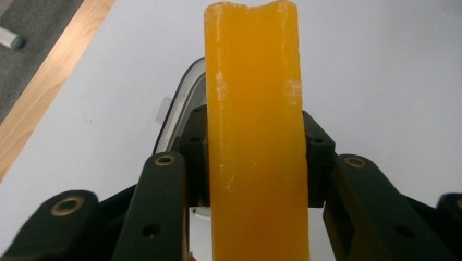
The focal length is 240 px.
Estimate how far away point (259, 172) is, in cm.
7.7
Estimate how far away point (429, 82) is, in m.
0.228
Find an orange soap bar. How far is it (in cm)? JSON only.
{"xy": [257, 149], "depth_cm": 7.8}
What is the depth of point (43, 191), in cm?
24.3
